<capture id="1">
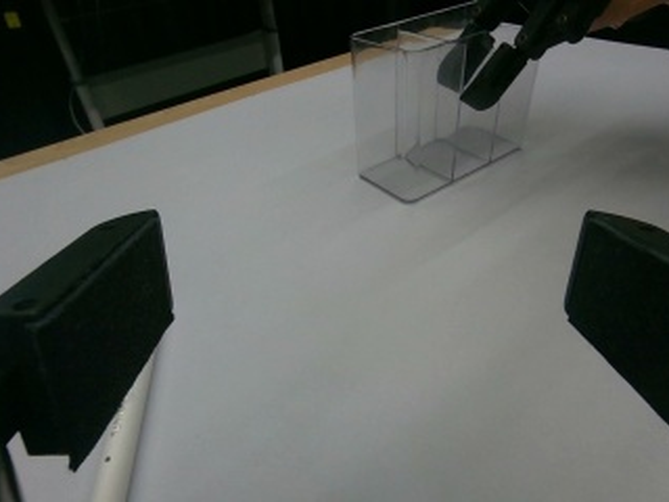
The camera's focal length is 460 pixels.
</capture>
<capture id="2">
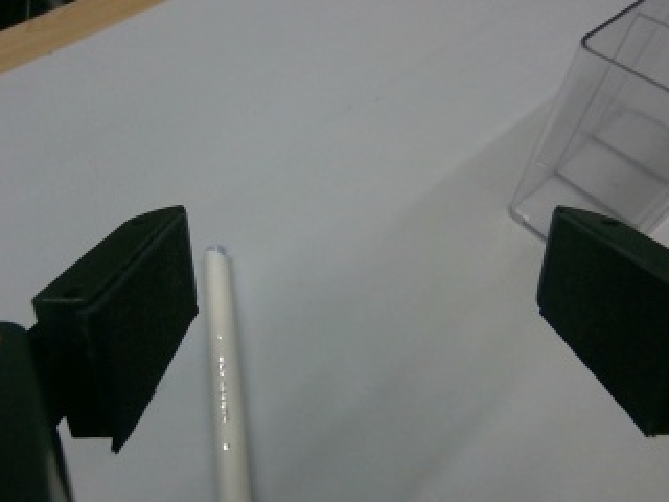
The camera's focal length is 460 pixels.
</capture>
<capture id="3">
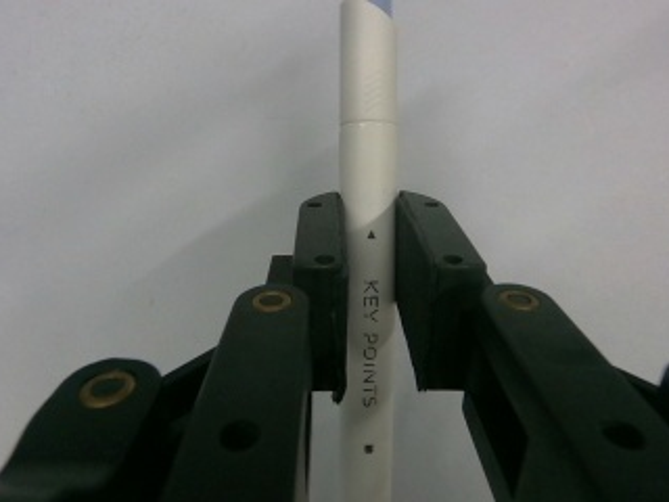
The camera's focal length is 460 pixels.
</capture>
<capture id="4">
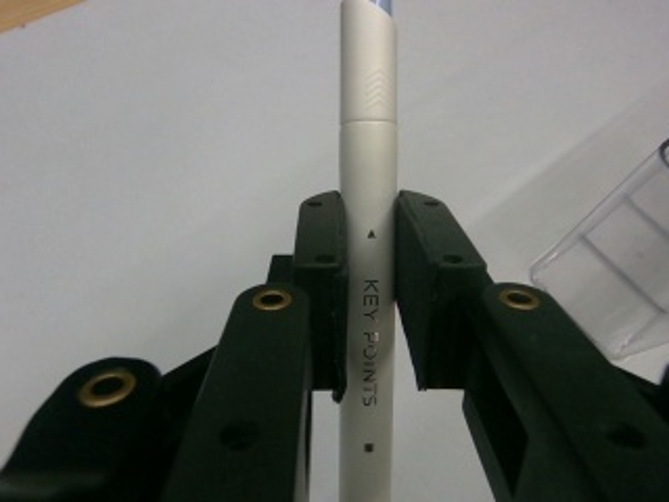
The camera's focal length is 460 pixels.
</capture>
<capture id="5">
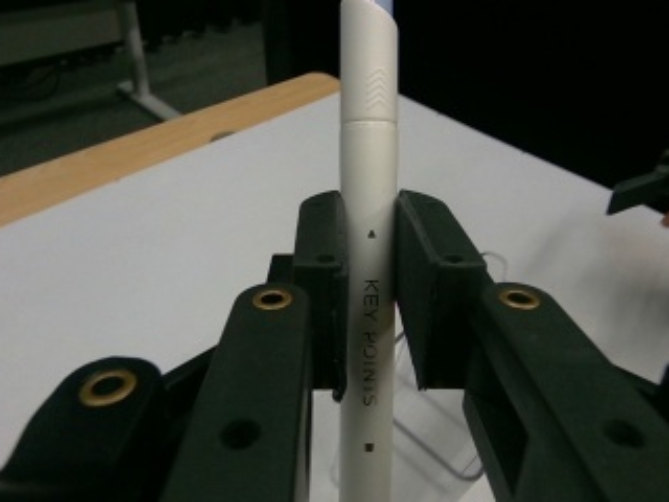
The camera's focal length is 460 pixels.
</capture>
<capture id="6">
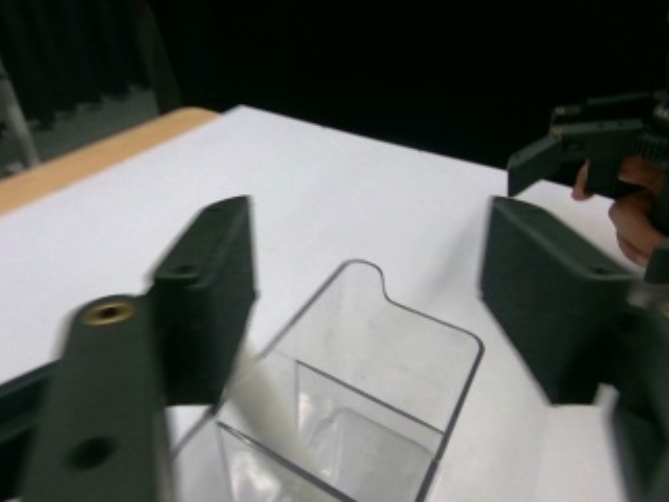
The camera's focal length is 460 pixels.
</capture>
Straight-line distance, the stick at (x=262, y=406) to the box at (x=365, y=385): 3.2 inches.
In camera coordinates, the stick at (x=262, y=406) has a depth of 5.8 inches.
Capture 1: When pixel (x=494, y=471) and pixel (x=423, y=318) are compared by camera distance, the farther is pixel (x=423, y=318).
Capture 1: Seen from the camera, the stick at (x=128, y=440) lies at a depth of 7.5 inches.
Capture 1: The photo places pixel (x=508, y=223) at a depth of 11.7 inches.
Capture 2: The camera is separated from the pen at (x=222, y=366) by 8.2 inches.
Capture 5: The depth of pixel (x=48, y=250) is 14.5 inches.
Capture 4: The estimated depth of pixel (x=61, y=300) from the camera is 9.0 inches.
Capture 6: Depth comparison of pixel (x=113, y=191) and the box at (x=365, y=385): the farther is pixel (x=113, y=191).
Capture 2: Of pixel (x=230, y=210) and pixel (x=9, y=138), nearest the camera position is pixel (x=230, y=210).
